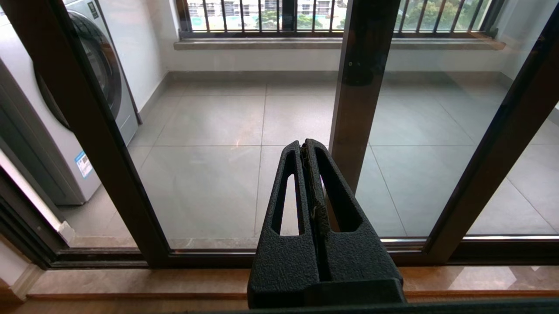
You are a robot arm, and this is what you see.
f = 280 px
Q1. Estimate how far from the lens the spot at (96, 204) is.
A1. 118 cm.

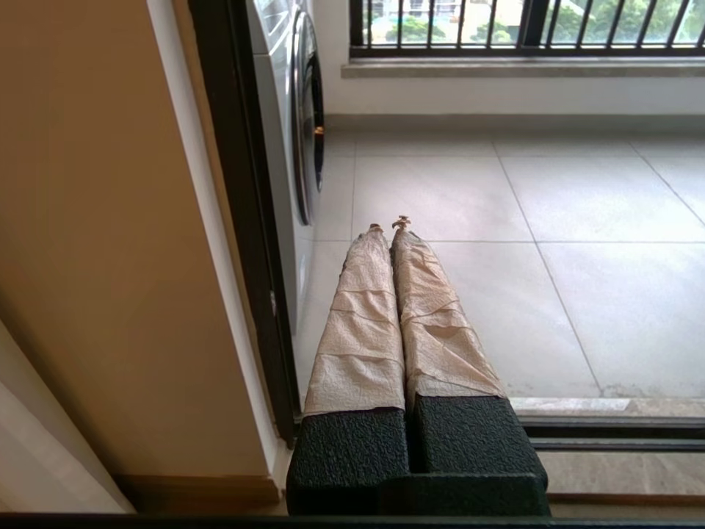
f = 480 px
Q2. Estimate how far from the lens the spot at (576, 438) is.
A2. 98 cm.

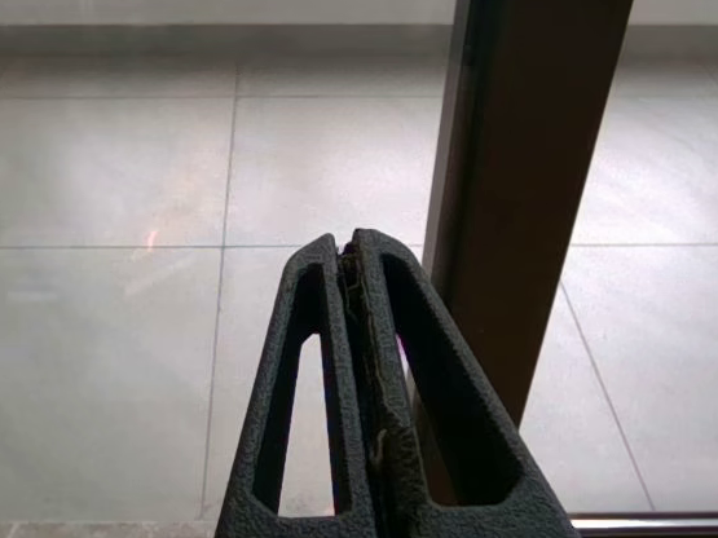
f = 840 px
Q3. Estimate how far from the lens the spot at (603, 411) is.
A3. 124 cm.

